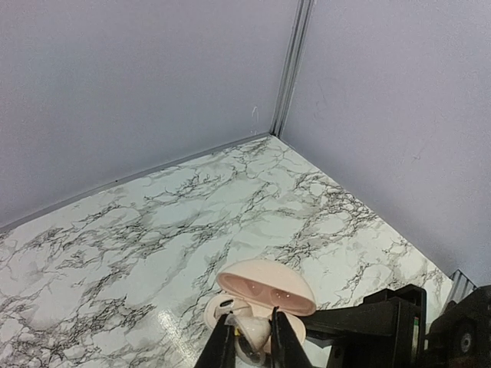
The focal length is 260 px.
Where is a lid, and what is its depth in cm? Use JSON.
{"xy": [263, 281], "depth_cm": 11.1}
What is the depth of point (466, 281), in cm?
48.8
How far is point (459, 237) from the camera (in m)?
0.499
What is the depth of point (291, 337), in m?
0.072
